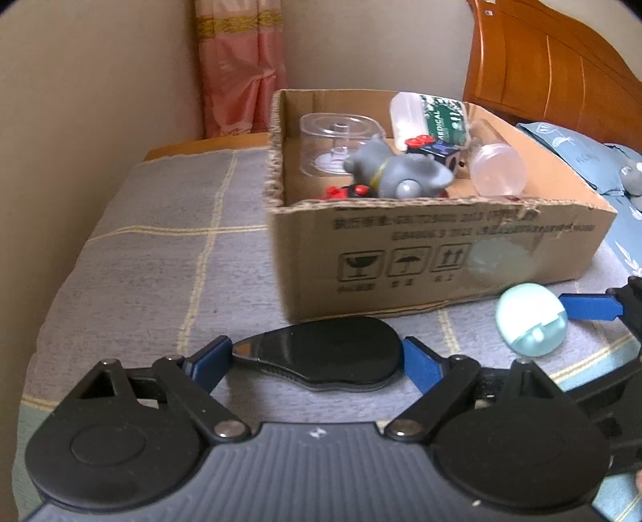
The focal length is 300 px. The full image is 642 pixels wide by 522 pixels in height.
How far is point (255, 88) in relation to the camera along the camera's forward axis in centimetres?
66.2

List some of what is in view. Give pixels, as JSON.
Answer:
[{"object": "black glasses case", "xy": [321, 357]}]

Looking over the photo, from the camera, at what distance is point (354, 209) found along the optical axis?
112 millimetres

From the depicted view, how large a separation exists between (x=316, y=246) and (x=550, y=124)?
116.8 cm

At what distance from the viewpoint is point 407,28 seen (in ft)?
2.587

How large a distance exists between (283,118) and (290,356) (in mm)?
220

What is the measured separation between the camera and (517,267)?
15.5 cm

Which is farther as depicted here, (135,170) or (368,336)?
(135,170)

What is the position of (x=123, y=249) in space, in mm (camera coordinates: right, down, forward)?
(-154, -16, 202)

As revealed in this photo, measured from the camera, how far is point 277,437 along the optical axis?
5.5 centimetres

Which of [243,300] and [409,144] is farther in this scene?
[409,144]

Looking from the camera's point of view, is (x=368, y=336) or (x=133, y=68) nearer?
(x=368, y=336)

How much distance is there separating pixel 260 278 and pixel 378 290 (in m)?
0.078

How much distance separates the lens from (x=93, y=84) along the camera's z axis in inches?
9.64

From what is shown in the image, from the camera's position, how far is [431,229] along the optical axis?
12.4cm

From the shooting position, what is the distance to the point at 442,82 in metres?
0.941

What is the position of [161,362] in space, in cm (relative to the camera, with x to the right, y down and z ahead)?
(-5.4, 3.2, 8.9)

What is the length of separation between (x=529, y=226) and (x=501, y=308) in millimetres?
53
